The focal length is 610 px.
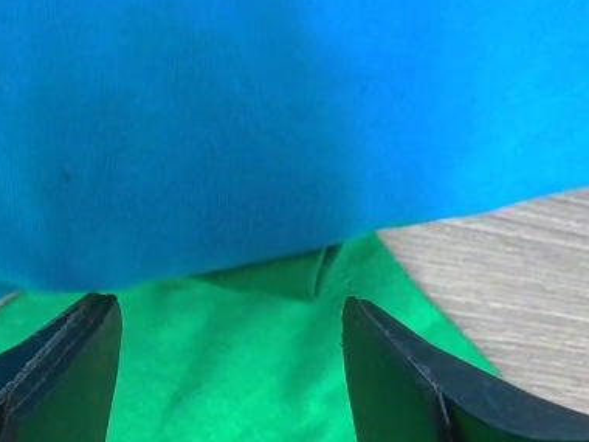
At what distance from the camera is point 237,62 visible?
4.27 inches

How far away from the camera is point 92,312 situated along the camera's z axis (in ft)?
0.41

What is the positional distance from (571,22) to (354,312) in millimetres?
74

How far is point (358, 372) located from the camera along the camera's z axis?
0.13 m

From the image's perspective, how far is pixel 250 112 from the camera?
112mm

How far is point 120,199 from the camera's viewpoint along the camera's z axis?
0.11 m

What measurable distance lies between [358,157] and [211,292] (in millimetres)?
67

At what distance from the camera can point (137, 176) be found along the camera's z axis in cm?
11.1

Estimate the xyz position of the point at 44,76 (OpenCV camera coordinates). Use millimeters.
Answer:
(-41, -24, 98)

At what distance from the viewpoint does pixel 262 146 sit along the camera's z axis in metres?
0.12

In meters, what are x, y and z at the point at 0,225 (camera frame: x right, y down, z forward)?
(-0.052, 0.001, 0.103)

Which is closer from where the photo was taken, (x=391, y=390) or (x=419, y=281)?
(x=391, y=390)

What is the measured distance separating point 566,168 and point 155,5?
0.10m

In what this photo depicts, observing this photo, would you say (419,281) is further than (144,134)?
Yes

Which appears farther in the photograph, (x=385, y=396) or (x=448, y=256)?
(x=448, y=256)

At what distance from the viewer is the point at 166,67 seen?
10.5cm

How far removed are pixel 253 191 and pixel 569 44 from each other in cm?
7.2

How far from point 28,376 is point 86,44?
54 millimetres

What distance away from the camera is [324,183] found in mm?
123

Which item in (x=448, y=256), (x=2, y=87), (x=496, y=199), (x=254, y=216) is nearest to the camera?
(x=2, y=87)

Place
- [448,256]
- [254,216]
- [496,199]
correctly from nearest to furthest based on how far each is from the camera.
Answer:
1. [254,216]
2. [496,199]
3. [448,256]

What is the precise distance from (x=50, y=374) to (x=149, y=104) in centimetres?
4.8

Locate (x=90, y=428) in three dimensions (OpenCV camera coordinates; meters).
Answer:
(-0.040, 0.041, 0.115)
